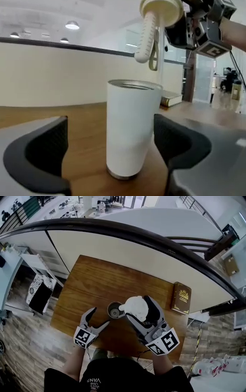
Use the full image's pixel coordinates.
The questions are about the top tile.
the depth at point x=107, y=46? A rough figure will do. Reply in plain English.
The depth of point x=107, y=46 is 152 inches.
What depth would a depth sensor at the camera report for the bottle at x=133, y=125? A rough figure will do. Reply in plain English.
The bottle at x=133, y=125 is at a depth of 5 inches.
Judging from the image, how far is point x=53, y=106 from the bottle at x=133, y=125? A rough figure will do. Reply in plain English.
Straight-line distance, point x=53, y=106 to the bottle at x=133, y=125: 17 inches.
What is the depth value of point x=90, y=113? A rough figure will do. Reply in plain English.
The distance from the camera to point x=90, y=113 comes out to 17 inches.
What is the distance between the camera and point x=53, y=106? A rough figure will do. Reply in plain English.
Point x=53, y=106 lies at roughly 17 inches from the camera.
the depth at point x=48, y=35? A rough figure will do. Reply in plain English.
The depth of point x=48, y=35 is 161 inches.
